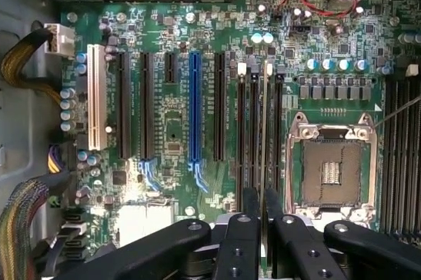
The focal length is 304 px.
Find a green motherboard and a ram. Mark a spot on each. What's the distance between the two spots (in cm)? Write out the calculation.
Green motherboard: at (175, 118), depth ~ 26.1 cm
Ram: at (262, 131), depth ~ 25.5 cm
Difference across the image ~ 7.6 cm
Depth difference = 26.1 - 25.5 = 0.6 cm
Distance = sqrt(difference across the image**2 + depth difference**2) = sqrt(7.6**2 + 0.6**2) = 7.6 cm
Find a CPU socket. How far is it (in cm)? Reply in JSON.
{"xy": [333, 170], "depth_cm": 26.0}
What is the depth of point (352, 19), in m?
0.25
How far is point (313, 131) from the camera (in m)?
0.26
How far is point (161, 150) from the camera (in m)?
0.26
